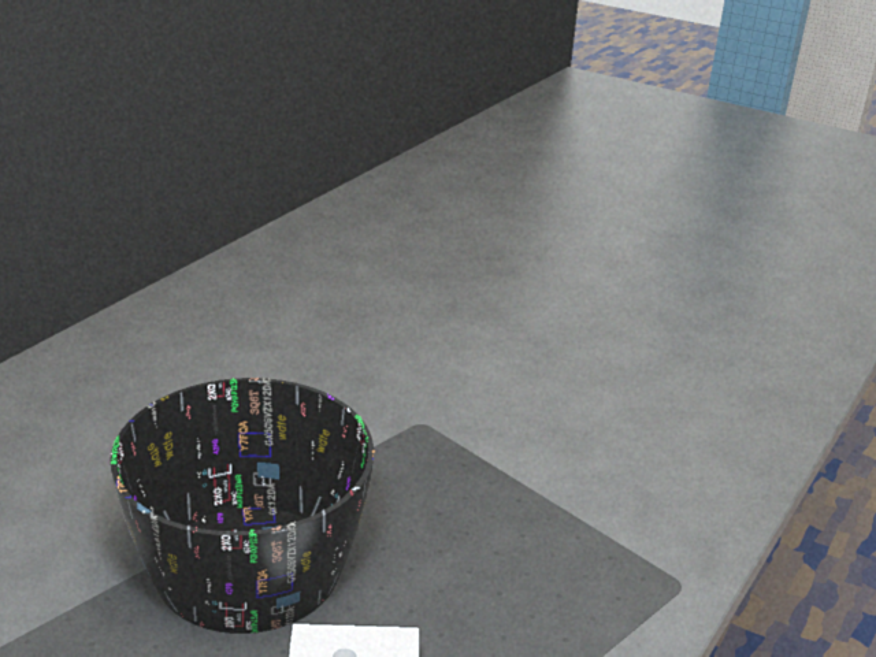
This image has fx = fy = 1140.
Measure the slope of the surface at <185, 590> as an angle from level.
76 degrees
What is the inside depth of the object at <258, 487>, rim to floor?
12.9 centimetres
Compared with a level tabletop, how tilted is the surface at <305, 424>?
81 degrees
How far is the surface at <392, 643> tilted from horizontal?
0 degrees
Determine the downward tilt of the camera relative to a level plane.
30 degrees
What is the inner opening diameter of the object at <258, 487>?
21.2 centimetres
